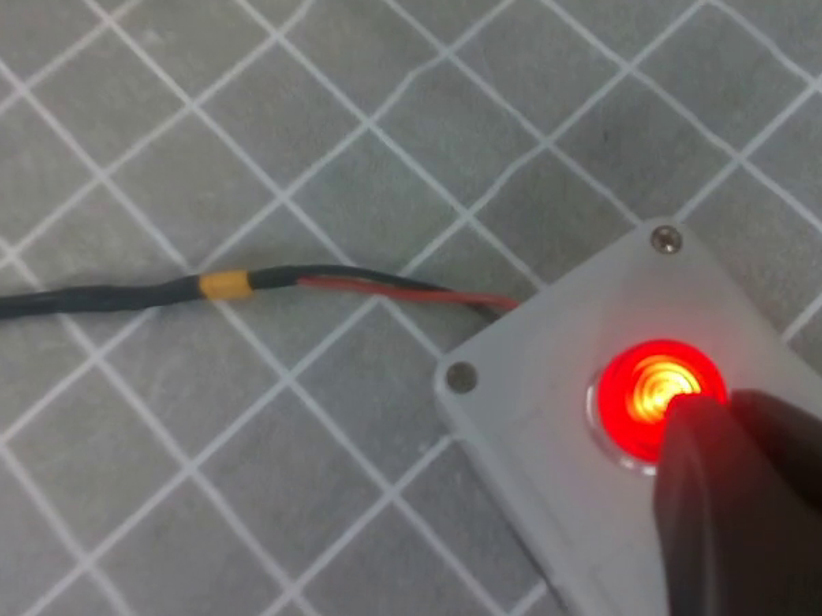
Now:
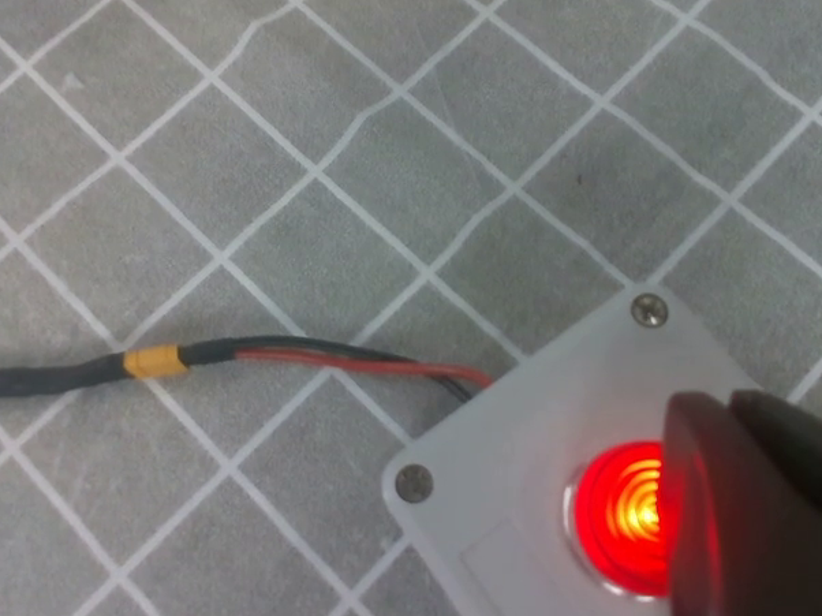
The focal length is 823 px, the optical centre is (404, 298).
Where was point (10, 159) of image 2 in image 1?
[94, 103]
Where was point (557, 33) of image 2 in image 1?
[590, 5]
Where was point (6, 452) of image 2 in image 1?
[90, 360]
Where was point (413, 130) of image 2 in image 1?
[456, 88]
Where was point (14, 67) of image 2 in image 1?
[99, 21]
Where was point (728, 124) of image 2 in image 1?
[741, 92]
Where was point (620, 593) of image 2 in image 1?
[632, 467]
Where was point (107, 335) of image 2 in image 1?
[182, 261]
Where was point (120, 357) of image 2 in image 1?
[196, 279]
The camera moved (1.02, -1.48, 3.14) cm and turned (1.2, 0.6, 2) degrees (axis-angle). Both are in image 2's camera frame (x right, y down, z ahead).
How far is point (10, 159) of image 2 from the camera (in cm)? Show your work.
Match in image 1: (94, 103)
Lens distortion: small
Corrected for the turn = (94, 103) rotated by (-1.2, -0.6, -2) degrees = (79, 131)
Disparity in x = 79 - 10 = 69 px
Pixels from centre = 79 - 404 = -325 px
Depth = (focal length × move right - pixels from centre × move ahead) / disparity = (823 × 1.02 - (-325) × 3.14) / 69 = (839.46 - (-1020.5)) / 69 = 1859.96 / 69 = 27.0 cm
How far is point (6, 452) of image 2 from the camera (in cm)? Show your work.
Match in image 1: (90, 360)
Lens distortion: small
Corrected for the turn = (90, 360) rotated by (-1.2, -0.6, -2) degrees = (82, 389)
Disparity in x = 82 - 6 = 76 px
Pixels from centre = 82 - 404 = -322 px
Depth = (focal length × move right - pixels from centre × move ahead) / disparity = (823 × 1.02 - (-322) × 3.14) / 76 = (839.46 - (-1011.08)) / 76 = 1850.54 / 76 = 24.3 cm
